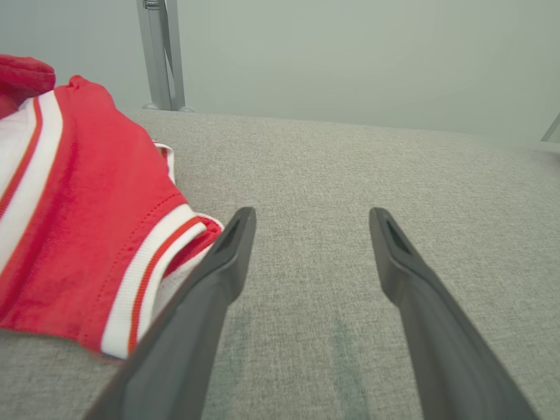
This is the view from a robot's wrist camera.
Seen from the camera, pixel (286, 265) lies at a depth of 0.155 meters.
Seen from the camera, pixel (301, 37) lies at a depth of 0.520 meters.
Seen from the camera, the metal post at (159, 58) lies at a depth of 0.527 meters.
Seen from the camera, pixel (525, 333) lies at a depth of 0.138 meters.
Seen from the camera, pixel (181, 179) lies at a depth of 0.204 meters.
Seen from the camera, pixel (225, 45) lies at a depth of 0.525 meters.
